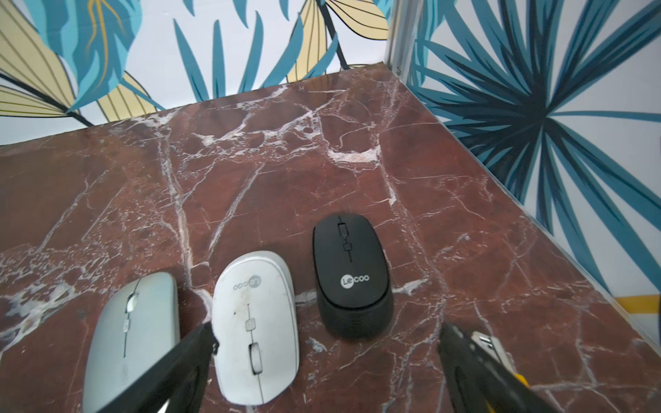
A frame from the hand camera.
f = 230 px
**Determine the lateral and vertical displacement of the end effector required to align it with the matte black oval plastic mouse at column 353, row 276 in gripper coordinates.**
Right by 1.9 cm, then down by 3.3 cm

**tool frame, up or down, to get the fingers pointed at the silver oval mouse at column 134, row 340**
Down

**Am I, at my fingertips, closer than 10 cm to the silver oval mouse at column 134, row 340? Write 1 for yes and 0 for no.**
0

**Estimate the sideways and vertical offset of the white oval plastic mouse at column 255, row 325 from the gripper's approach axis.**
Left by 4.8 cm, then down by 5.2 cm

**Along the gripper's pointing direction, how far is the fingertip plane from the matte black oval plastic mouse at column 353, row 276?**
6.8 cm

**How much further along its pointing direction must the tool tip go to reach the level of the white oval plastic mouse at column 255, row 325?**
4.4 cm

